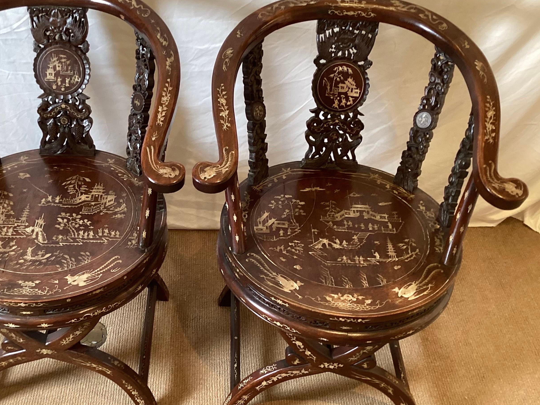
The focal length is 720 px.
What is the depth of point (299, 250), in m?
1.47
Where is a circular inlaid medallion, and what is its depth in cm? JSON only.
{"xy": [61, 69], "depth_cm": 161.0}
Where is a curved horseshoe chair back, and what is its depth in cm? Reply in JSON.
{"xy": [363, 13], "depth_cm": 148.7}
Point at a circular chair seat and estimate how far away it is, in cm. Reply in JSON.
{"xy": [46, 239], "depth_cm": 148.4}
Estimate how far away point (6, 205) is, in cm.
155.9
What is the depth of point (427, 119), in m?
1.56
